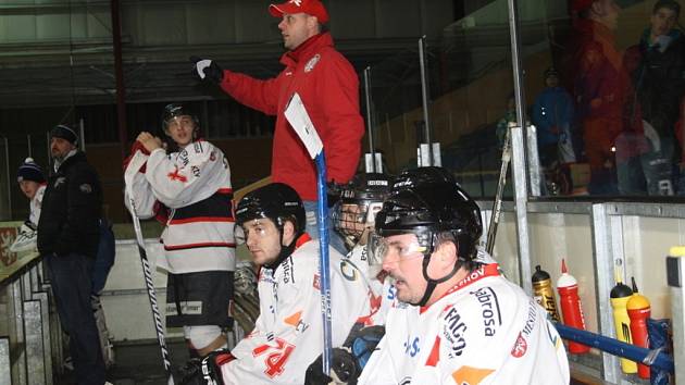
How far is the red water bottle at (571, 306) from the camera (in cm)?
383.6
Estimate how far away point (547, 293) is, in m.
4.039
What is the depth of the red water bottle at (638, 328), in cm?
331.2
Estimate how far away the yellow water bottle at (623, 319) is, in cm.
344.5
